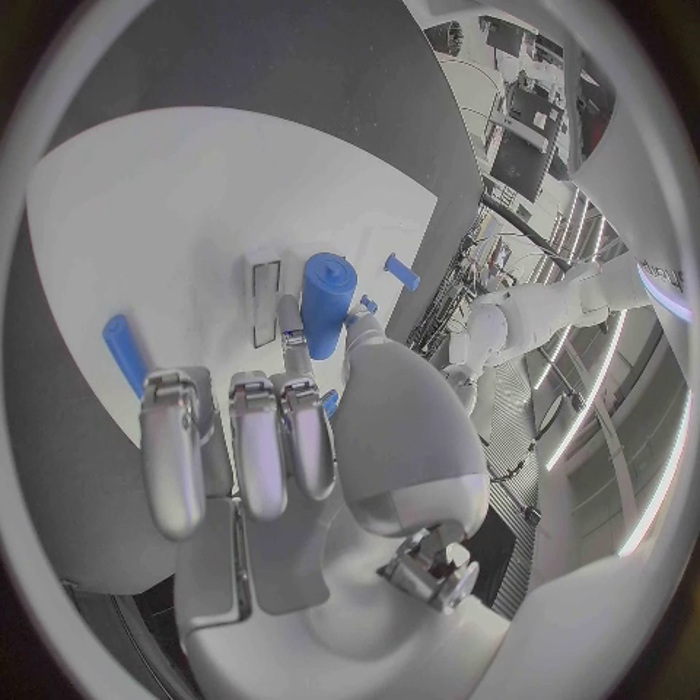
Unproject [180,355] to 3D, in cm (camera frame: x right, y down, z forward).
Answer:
(-10.5, 0.3, 10.1)

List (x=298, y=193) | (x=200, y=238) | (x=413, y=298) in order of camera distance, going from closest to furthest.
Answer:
(x=200, y=238)
(x=298, y=193)
(x=413, y=298)

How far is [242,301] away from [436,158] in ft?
0.868

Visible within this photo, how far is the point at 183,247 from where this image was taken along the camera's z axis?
75 millimetres

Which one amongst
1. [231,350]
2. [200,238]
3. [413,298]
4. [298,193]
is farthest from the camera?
[413,298]

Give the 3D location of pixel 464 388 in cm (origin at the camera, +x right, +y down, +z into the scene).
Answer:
(23.1, 6.0, 33.2)

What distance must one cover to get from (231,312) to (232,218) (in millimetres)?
51

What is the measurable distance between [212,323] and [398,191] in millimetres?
198

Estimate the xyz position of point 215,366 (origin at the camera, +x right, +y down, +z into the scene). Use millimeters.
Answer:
(-96, 10, 129)

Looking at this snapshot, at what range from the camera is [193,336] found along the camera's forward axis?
0.339 feet

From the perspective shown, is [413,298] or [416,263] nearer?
[416,263]

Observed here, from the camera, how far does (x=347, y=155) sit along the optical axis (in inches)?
4.53

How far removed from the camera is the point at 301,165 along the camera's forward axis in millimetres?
98

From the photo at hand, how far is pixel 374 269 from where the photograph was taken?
21.7 centimetres

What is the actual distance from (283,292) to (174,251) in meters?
0.081

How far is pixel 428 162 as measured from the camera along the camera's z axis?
0.184m

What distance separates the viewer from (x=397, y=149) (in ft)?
0.468

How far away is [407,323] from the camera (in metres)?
0.519

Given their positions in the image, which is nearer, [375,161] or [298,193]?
[298,193]

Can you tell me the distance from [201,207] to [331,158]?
8.5 cm

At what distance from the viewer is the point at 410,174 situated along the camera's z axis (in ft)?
0.576

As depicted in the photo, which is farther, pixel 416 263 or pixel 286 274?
pixel 416 263

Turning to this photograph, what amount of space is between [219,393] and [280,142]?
0.153 metres
